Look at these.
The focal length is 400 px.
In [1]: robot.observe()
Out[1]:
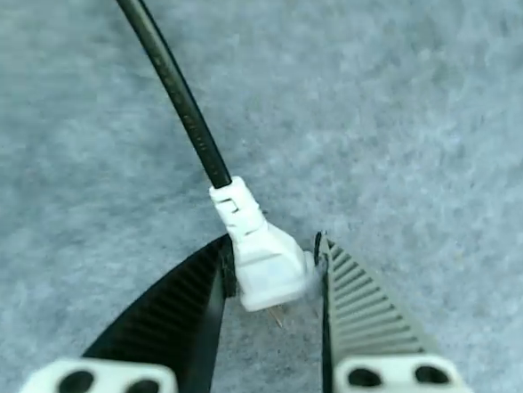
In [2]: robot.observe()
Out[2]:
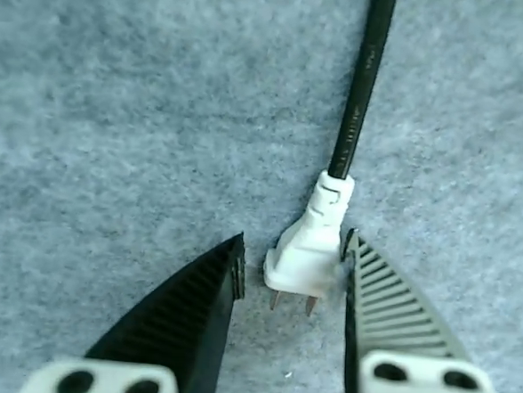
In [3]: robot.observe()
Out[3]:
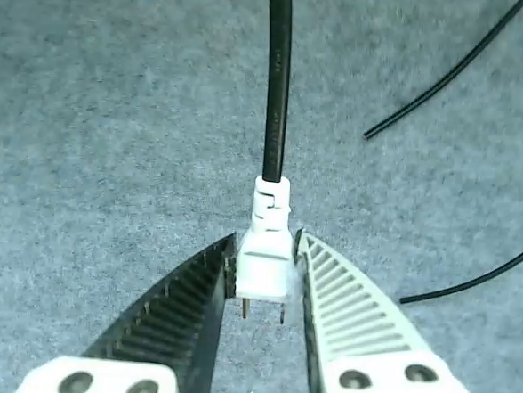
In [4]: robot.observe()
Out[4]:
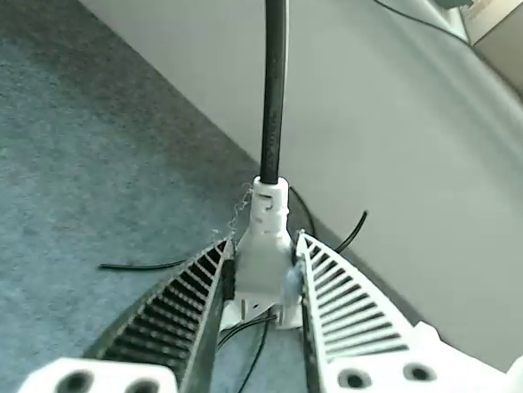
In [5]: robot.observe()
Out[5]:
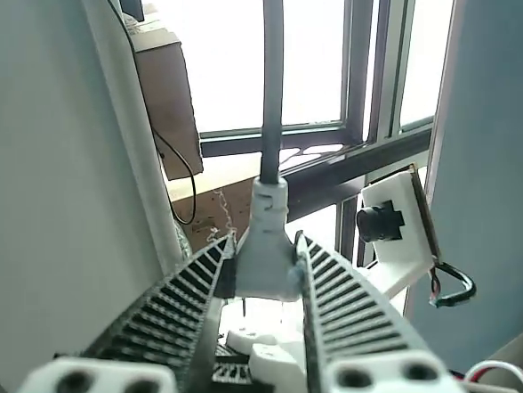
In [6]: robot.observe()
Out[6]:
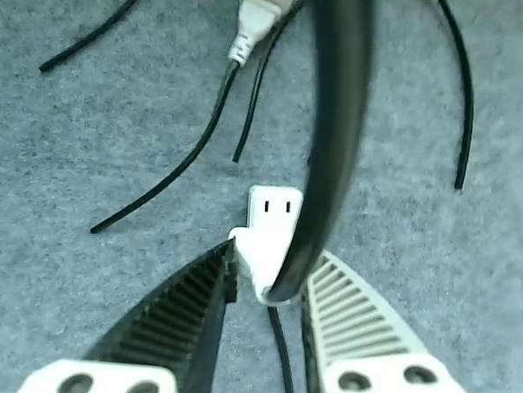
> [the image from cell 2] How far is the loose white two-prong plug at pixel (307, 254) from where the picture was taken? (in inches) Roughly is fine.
5 inches
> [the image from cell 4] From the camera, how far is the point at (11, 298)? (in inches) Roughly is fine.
11 inches
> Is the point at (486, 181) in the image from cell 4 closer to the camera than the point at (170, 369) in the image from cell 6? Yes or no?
No
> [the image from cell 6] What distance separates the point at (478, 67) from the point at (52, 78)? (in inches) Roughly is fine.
10 inches
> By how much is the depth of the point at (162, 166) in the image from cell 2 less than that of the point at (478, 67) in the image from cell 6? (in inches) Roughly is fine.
6 inches
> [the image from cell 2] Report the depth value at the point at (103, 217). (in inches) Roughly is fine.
5 inches
